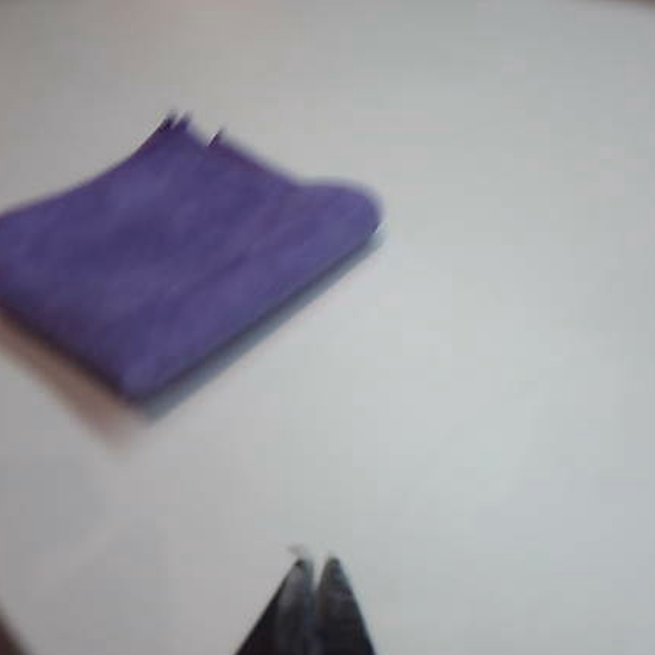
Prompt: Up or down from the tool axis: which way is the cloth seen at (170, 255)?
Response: down

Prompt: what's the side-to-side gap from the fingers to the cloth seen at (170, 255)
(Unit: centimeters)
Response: 10.1 to the left

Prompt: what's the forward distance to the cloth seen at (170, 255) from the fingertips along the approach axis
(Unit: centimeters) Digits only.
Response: 23.6

